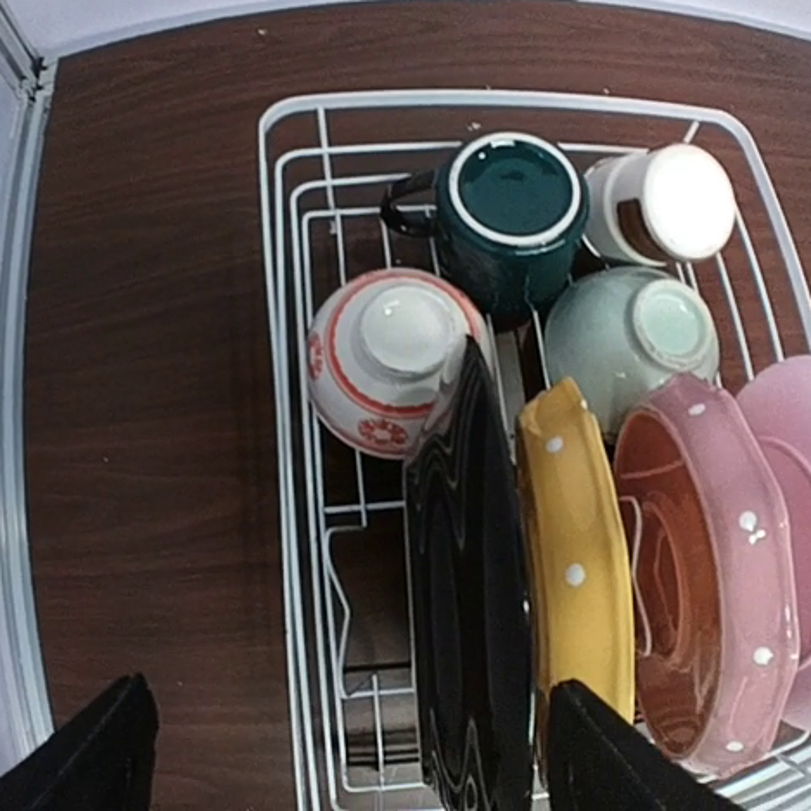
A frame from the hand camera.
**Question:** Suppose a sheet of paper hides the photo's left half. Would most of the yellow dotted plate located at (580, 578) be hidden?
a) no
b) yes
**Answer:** a)

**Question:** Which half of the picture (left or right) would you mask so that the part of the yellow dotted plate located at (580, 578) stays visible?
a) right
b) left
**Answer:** b)

